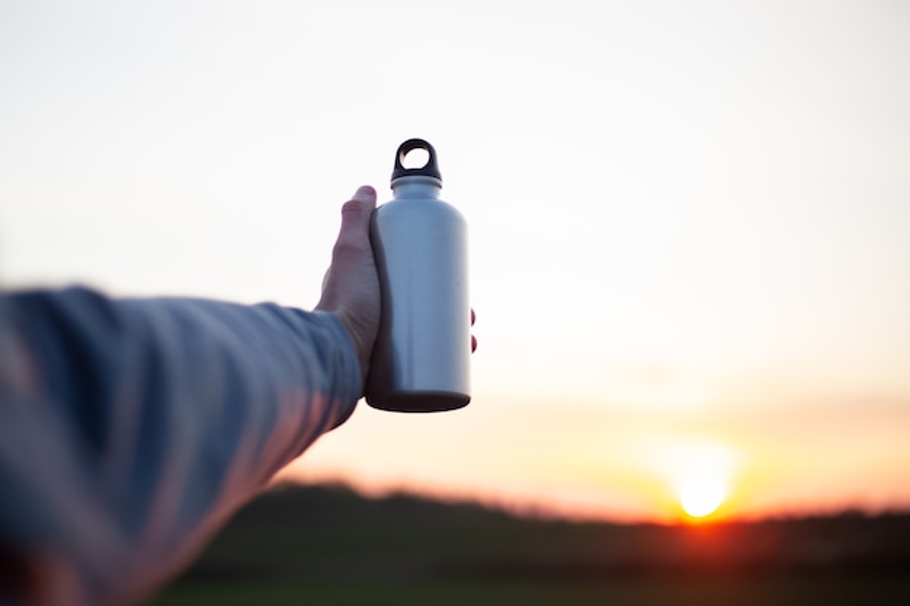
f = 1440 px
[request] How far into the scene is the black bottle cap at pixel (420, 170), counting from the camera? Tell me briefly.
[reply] About 105.9cm from the camera.
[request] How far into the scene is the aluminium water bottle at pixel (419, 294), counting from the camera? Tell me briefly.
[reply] About 103.1cm from the camera.
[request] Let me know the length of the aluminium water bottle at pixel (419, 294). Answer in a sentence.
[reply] It measures roughly 19.4cm.
